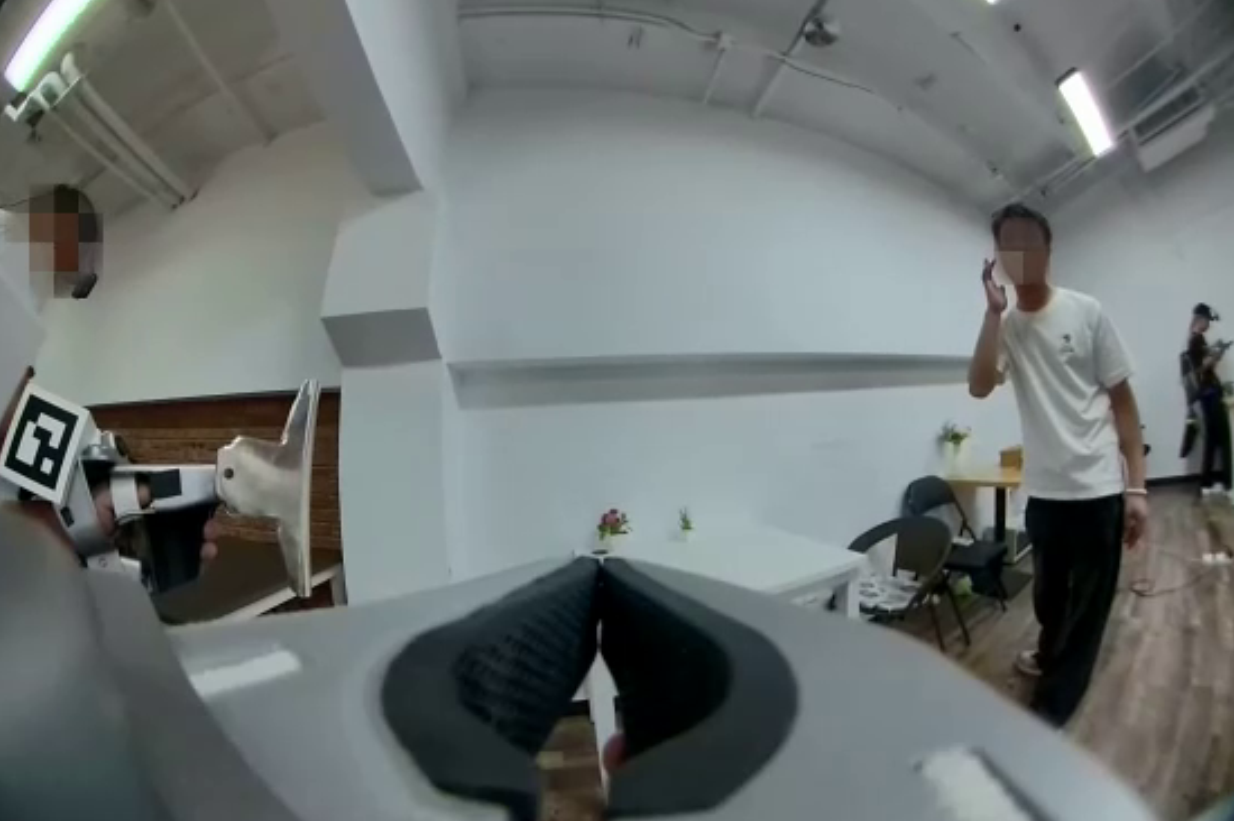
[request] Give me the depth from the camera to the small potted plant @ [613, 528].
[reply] ~118.1 cm
